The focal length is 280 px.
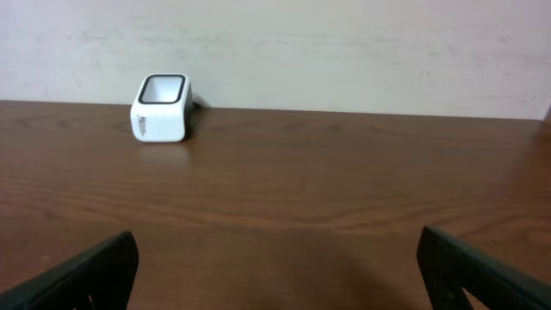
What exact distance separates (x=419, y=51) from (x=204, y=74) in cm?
43.3

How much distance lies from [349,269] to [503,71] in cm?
55.4

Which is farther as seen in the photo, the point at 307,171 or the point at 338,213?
the point at 307,171

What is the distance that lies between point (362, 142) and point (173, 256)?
357 millimetres

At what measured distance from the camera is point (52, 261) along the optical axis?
0.906ft

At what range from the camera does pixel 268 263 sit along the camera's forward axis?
0.911 feet

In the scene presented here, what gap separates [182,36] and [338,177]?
40.5cm

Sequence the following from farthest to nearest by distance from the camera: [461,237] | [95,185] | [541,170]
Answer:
1. [541,170]
2. [95,185]
3. [461,237]

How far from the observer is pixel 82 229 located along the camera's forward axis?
31.1 centimetres

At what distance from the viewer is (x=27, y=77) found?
0.60 m

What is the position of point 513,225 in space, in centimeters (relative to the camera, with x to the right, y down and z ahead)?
(28.5, 8.4, 32.7)

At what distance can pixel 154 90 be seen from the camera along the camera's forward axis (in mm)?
492

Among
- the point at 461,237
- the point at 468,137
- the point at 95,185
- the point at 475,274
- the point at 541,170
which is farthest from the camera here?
the point at 468,137

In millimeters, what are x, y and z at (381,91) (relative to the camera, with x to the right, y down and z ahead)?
(229, -131, 585)

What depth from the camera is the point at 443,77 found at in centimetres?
56.6

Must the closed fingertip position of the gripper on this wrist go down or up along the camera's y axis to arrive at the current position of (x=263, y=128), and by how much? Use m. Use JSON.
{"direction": "up", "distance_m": 0.083}

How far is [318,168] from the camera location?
0.42 meters

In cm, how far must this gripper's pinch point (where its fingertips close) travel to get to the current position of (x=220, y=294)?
18.6

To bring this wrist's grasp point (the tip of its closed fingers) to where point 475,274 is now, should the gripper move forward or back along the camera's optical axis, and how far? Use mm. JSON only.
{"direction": "back", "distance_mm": 24}

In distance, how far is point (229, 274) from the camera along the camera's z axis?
26.8 cm

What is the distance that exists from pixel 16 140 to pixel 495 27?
0.89 metres

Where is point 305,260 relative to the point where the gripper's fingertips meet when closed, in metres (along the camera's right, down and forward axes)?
(0.033, 0.073, 0.188)

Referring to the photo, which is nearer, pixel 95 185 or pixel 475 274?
pixel 475 274

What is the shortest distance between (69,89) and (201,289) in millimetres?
592

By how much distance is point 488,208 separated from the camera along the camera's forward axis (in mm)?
352

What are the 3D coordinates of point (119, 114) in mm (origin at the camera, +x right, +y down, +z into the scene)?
(-322, -83, 582)
